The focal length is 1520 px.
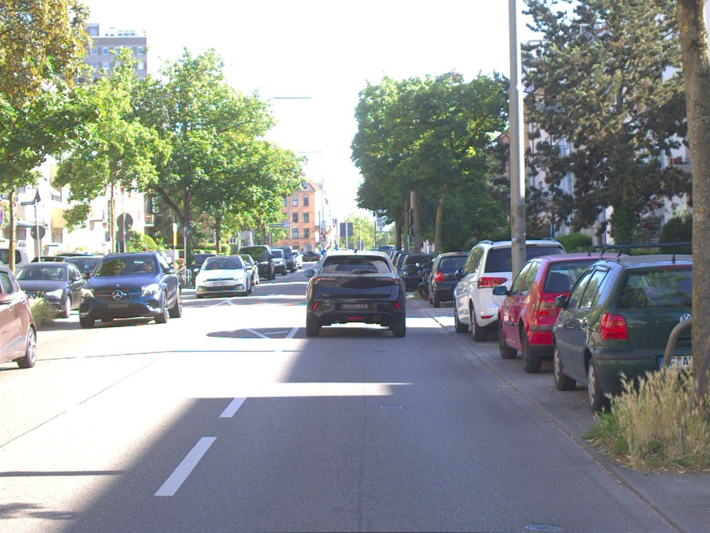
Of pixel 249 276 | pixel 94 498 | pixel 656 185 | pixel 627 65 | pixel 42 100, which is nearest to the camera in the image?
pixel 94 498

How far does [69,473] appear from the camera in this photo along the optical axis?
1057 cm

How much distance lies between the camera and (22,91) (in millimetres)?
30878

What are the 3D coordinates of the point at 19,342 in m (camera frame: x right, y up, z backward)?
(-4.22, -0.94, -19.19)

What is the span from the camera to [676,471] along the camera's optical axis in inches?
406

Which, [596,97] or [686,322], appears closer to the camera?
[686,322]

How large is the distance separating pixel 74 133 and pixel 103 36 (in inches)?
203

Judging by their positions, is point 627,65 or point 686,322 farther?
point 627,65

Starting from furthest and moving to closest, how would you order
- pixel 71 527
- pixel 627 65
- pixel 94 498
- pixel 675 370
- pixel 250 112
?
1. pixel 250 112
2. pixel 627 65
3. pixel 675 370
4. pixel 94 498
5. pixel 71 527

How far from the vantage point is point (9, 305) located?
62.6 feet

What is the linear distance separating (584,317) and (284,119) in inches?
2430

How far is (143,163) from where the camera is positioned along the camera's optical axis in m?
52.6

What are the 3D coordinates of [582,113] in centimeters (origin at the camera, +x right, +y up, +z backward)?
(690, 459, -4601)

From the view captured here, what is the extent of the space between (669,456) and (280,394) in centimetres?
653

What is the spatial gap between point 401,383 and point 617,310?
188 inches

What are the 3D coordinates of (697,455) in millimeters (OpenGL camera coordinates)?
(2354, -1289, -10432)

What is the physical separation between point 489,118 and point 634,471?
125 ft

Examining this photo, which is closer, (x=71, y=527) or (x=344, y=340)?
(x=71, y=527)

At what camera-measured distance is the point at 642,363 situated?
13143 millimetres

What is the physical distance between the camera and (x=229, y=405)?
50.2 ft

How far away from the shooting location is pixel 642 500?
9.54 metres

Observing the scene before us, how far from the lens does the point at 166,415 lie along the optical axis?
14235 mm

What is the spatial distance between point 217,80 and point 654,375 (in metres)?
63.4
